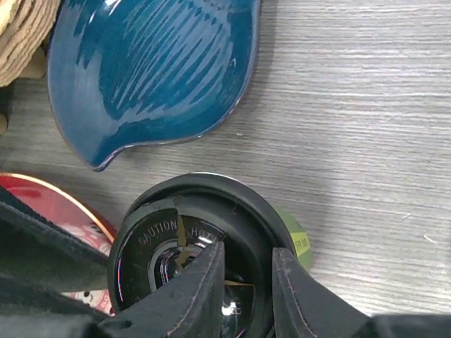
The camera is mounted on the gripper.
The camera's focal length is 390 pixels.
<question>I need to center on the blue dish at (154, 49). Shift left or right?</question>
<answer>left</answer>
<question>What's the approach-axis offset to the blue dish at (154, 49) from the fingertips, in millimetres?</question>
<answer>190</answer>
